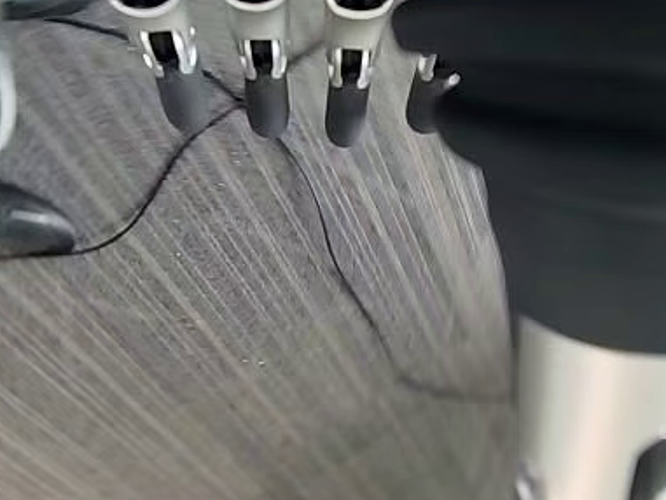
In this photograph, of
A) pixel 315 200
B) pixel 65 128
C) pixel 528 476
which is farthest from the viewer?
pixel 315 200

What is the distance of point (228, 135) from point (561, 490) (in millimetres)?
709

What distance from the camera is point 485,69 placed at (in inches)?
2.53

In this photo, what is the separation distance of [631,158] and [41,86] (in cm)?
71.9

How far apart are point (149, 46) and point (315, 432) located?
1.03 meters

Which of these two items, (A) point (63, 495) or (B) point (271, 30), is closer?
(B) point (271, 30)

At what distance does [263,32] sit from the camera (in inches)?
6.15

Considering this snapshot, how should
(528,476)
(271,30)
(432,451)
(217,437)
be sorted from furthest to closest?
(432,451) → (217,437) → (271,30) → (528,476)

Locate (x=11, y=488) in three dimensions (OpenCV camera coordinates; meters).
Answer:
(-0.528, 0.392, 0.922)

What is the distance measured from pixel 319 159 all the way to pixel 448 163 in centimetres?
21.8

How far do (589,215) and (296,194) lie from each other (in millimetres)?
758

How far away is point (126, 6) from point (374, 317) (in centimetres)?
88.3

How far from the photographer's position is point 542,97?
0.06 m

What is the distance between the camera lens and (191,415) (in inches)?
37.89

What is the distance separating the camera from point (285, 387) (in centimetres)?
100.2

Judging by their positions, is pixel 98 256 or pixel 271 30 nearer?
pixel 271 30

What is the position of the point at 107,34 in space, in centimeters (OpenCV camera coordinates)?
(-26.2, -25.0, 63.7)

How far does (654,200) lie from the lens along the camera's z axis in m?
0.06

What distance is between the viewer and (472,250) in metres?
0.98

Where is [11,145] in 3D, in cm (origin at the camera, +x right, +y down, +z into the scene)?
(-38.5, -12.5, 66.5)

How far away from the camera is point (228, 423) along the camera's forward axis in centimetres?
100.0

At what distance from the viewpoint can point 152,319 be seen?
842 mm

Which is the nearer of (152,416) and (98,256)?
(98,256)
